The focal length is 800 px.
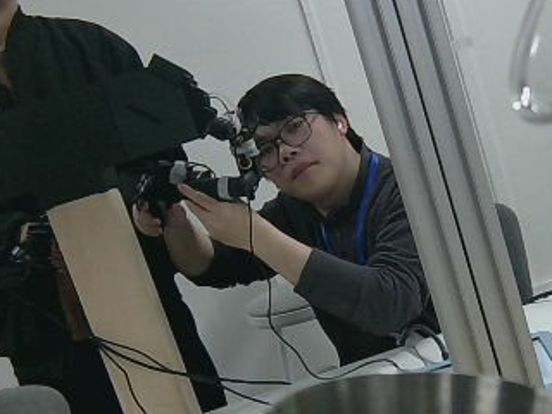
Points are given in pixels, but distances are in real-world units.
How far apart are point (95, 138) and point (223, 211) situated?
233 millimetres

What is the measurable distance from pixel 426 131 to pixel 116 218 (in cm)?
74.2

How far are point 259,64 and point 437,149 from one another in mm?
1944

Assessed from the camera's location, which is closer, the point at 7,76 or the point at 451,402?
the point at 451,402

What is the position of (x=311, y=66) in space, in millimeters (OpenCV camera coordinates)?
(110, -426, 2482)

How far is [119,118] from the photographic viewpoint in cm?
119.0

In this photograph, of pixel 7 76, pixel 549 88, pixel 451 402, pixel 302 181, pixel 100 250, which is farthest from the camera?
pixel 7 76

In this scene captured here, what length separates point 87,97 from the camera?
3.885 feet

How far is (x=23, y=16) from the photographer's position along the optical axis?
168.2 cm

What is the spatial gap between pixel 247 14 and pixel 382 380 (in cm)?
233.6

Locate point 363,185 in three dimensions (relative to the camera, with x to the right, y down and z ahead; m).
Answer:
(0.156, -0.039, 1.437)

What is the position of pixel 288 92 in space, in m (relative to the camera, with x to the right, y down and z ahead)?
(0.023, -0.191, 1.362)

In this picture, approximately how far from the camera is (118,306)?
47.82 inches

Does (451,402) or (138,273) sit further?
(138,273)

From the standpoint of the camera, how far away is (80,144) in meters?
1.191

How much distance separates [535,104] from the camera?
0.147 meters

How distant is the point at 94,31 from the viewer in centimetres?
176.0

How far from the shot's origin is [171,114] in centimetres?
119.5

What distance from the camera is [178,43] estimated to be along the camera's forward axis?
2.464 metres

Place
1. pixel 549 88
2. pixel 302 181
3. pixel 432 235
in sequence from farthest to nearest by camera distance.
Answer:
1. pixel 302 181
2. pixel 432 235
3. pixel 549 88

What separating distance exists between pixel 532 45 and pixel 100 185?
3.648 feet

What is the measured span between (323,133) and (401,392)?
1.167 metres

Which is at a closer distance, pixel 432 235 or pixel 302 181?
pixel 432 235
